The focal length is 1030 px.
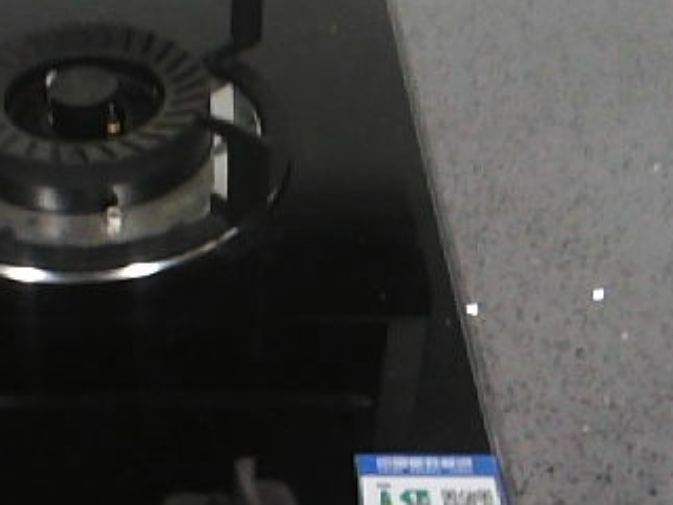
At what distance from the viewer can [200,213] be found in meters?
0.415

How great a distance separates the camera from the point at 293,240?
1.378 ft

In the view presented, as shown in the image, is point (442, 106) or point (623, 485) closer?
point (623, 485)

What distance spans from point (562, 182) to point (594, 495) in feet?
0.547

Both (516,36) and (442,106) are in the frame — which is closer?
(442,106)

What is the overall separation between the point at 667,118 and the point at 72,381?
314mm

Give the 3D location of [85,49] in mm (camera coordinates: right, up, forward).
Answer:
(-113, 92, 460)

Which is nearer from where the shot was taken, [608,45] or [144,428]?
[144,428]

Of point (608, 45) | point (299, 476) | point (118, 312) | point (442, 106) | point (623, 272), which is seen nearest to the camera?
point (299, 476)

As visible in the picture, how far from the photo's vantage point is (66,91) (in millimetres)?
429

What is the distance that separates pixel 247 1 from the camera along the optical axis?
1.622 ft

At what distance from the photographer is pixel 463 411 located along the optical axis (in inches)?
14.16

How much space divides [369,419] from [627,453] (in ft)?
0.285

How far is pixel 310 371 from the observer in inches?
14.47

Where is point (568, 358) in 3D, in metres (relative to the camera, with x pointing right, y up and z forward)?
(0.084, -0.039, 0.393)

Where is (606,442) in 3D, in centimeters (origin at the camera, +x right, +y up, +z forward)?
(9.1, -6.5, 36.4)

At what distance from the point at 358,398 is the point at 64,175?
0.145 m

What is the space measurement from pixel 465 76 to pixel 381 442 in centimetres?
24.4

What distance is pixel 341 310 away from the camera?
39.2cm

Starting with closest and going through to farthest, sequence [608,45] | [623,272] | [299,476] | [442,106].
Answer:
[299,476]
[623,272]
[442,106]
[608,45]

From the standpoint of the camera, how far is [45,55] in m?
0.456

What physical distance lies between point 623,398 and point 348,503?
0.371 ft

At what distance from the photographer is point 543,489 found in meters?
0.348
